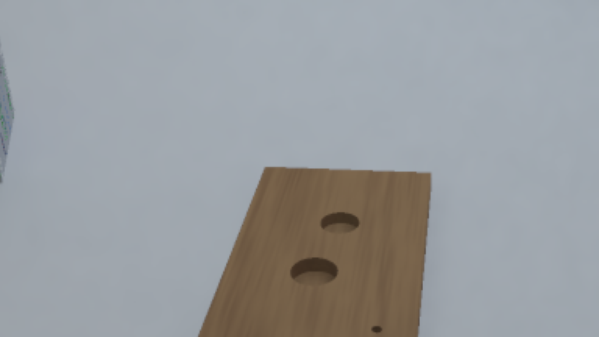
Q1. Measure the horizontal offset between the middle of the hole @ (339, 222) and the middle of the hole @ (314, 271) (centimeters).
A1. 4.0 centimetres

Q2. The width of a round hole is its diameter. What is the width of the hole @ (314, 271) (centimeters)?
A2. 2.1 centimetres

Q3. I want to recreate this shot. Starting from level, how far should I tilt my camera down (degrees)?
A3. 29°

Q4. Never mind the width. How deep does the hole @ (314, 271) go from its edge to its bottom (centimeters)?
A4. 0.7 centimetres

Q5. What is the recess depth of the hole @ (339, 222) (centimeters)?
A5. 0.6 centimetres

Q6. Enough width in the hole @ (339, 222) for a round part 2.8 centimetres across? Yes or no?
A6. no

